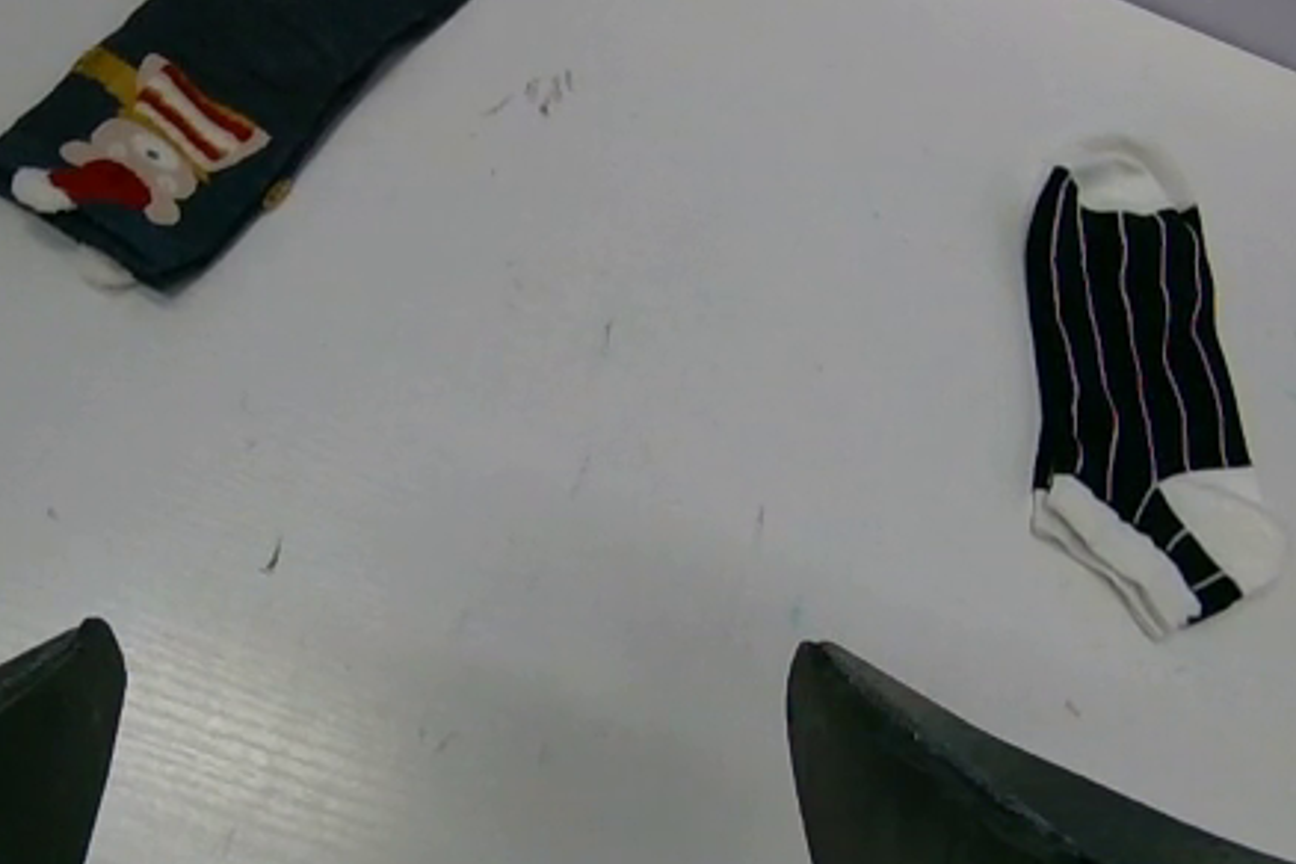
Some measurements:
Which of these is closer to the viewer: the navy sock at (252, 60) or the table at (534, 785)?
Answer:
The table
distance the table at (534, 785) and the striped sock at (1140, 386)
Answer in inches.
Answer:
11.1 inches
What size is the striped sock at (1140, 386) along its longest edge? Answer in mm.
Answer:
188 millimetres
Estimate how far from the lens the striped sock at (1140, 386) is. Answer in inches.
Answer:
17.3 inches
